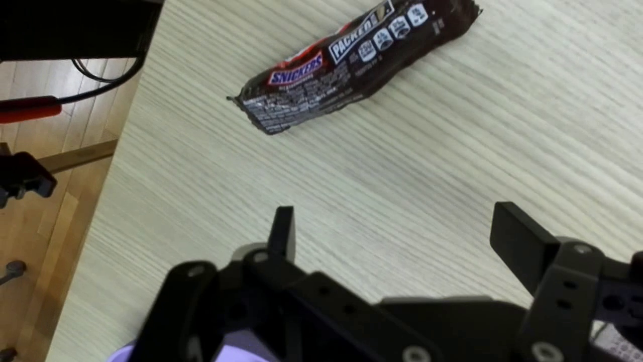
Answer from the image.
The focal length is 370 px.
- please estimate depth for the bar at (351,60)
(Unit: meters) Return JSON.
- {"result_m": 0.170}
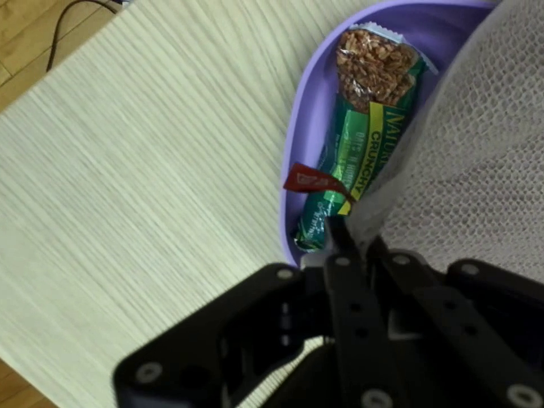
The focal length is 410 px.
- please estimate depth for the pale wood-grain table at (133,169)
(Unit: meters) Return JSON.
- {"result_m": 0.260}
